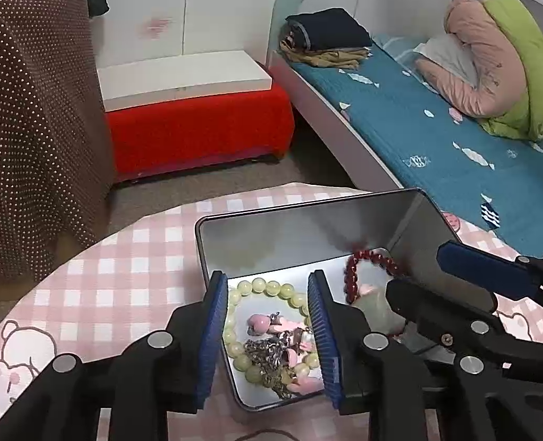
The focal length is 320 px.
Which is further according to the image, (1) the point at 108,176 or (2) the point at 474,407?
(1) the point at 108,176

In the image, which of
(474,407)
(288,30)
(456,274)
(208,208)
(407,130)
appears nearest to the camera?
(474,407)

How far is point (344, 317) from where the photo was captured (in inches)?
3.70

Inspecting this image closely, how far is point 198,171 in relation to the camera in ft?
4.259

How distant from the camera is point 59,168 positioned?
515 mm

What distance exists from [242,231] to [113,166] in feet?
3.197

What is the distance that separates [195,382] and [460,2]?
1608 millimetres

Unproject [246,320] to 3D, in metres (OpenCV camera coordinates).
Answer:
(-0.015, 0.062, 0.195)

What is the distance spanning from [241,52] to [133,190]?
0.739 m

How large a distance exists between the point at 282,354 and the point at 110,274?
0.415 ft

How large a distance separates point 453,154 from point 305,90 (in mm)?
580

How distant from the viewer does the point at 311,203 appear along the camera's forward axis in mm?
173

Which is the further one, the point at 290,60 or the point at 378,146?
the point at 290,60

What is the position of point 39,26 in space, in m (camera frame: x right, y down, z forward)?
(-0.439, -0.354, 0.409)

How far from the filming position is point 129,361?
0.068 meters

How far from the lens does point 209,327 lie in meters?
0.090

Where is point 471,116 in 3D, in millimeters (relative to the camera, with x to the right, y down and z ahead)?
(833, -419, 1115)

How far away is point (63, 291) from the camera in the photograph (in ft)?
0.611

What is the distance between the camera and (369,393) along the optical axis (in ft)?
0.224

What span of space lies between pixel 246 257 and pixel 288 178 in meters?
1.174

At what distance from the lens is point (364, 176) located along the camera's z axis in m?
0.933

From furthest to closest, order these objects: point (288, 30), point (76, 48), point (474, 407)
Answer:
point (288, 30) > point (76, 48) > point (474, 407)

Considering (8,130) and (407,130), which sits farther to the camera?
(407,130)
